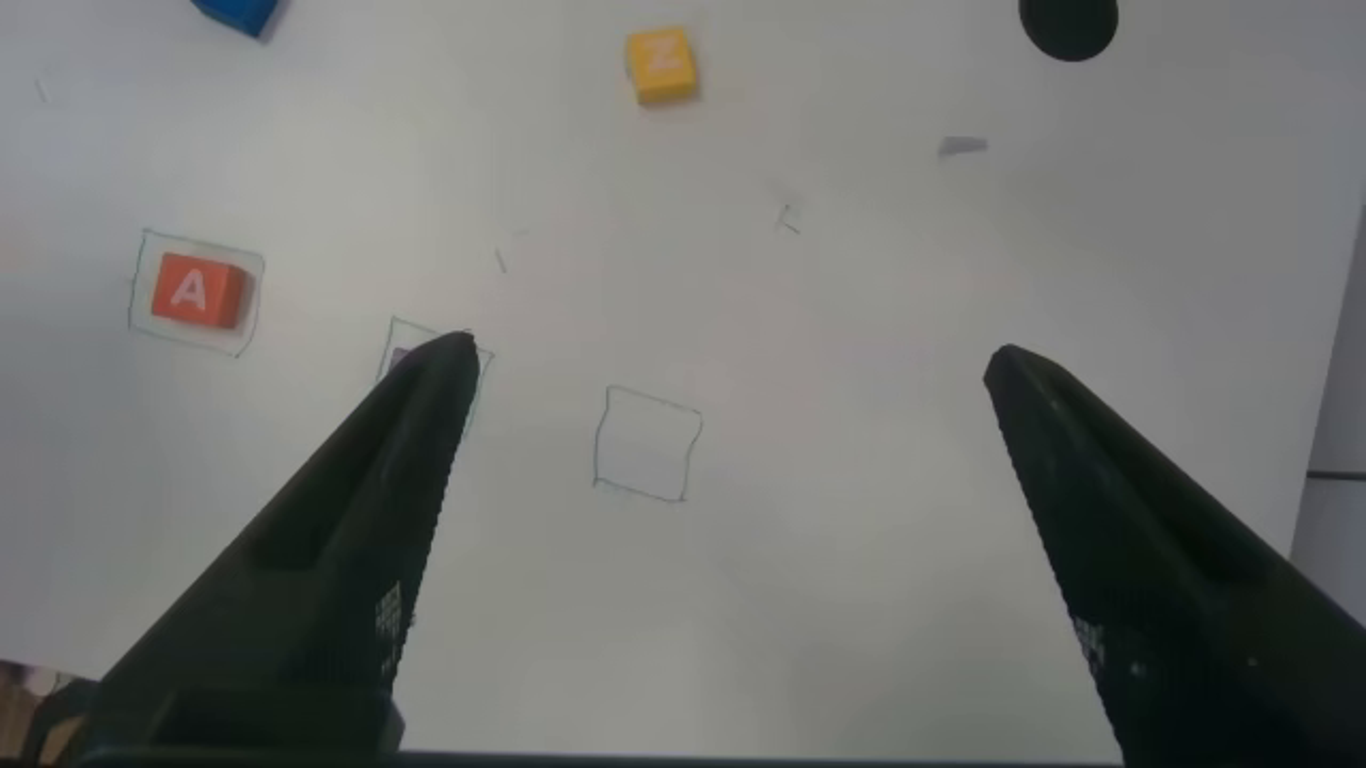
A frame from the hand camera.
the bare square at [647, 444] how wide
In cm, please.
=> 5
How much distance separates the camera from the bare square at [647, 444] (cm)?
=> 35
